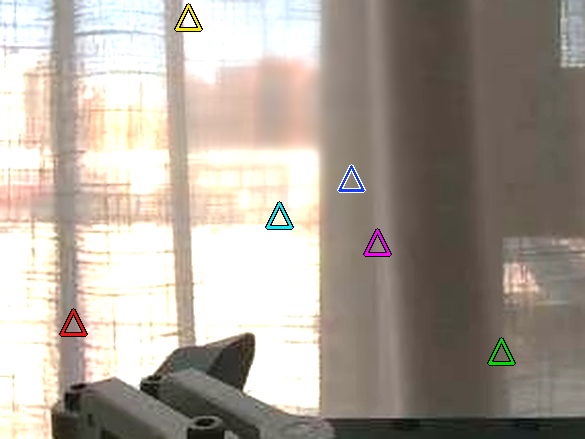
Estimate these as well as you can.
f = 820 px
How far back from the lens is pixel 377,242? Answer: The distance from the camera to pixel 377,242 is 24.7 ft.
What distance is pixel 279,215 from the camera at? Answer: The image puts pixel 279,215 at a depth of 25.2 ft.
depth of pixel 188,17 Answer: The estimated depth of pixel 188,17 from the camera is 25.1 ft.
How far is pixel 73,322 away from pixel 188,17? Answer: The straight-line distance between pixel 73,322 and pixel 188,17 is 9.9 ft.
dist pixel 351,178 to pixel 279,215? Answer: Going straight from pixel 351,178 to pixel 279,215 covers 2.5 ft.
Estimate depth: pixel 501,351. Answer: Relative to the camera, pixel 501,351 sits at a depth of 24.1 ft.
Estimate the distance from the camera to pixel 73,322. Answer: The depth at pixel 73,322 is 26.0 ft.
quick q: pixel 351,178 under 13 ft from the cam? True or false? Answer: False.
